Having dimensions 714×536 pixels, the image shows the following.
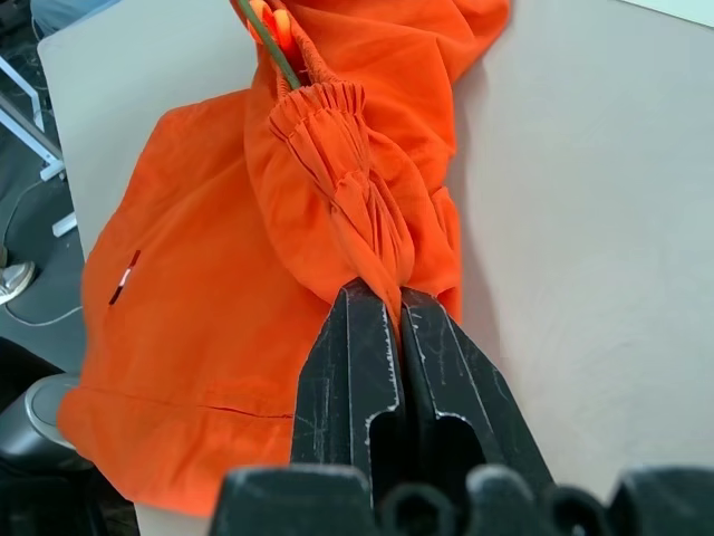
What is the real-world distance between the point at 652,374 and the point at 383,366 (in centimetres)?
15.6

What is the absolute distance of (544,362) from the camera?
18.2 cm

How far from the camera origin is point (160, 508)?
172 mm

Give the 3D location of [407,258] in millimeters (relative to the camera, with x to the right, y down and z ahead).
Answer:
(12, -2, 95)

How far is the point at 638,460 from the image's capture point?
6.19 inches

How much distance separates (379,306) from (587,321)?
146mm

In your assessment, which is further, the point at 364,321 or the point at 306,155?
the point at 306,155

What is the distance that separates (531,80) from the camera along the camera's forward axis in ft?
0.846

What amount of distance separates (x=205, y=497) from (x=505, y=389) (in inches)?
5.58

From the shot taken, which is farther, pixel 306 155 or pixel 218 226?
pixel 218 226

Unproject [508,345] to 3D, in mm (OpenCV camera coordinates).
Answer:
(67, 34, 189)

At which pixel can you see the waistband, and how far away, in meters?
(324, 111), 0.104 meters

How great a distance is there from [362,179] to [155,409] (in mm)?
147

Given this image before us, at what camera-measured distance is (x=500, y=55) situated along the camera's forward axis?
10.80 inches

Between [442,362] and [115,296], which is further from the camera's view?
[115,296]

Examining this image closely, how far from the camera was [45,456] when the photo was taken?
13.55 inches

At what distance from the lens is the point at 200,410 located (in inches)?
7.03

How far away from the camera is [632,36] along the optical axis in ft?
0.824
